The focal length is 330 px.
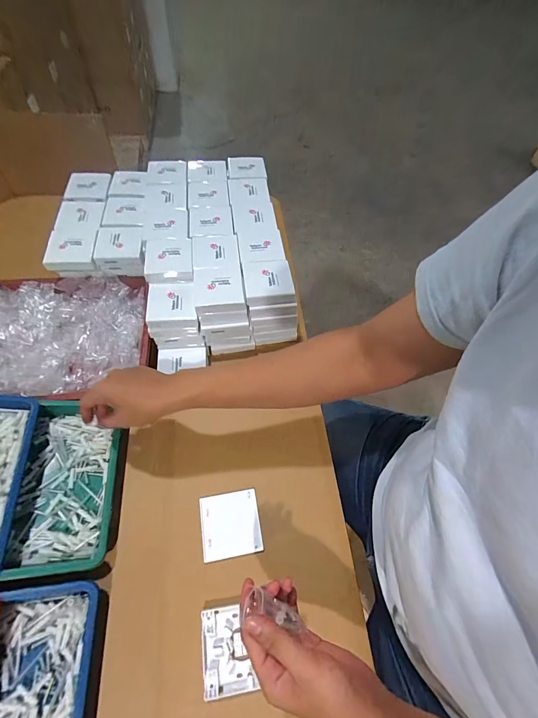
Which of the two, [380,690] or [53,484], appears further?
[53,484]

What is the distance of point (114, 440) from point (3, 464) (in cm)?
14.2

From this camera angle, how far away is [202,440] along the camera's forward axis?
0.56 meters

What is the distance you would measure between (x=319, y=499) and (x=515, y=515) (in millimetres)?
333

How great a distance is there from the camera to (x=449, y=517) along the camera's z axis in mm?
280

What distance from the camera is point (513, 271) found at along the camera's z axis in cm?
22.6

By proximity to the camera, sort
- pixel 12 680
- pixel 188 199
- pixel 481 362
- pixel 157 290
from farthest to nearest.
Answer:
1. pixel 188 199
2. pixel 157 290
3. pixel 12 680
4. pixel 481 362

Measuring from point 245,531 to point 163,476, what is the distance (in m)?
0.15

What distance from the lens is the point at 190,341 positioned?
1.997 ft

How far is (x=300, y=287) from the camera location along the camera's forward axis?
191.7 cm

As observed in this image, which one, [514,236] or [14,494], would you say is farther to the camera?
[14,494]

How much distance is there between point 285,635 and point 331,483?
25.8 cm

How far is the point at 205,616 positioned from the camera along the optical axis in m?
0.43

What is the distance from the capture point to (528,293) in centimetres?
21.8

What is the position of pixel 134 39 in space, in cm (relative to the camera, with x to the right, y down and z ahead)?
(-77.8, -184.6, 190.1)

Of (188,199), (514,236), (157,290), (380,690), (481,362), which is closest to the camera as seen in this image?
(514,236)

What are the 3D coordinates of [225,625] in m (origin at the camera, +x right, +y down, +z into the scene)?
(-0.056, 0.347, 0.429)

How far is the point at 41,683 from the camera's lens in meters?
0.39

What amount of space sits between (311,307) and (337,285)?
327mm

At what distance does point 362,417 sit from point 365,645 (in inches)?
12.26

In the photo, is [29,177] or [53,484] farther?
[29,177]

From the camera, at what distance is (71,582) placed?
16.72 inches

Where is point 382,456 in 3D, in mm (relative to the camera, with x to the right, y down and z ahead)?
(185, 159, 536)
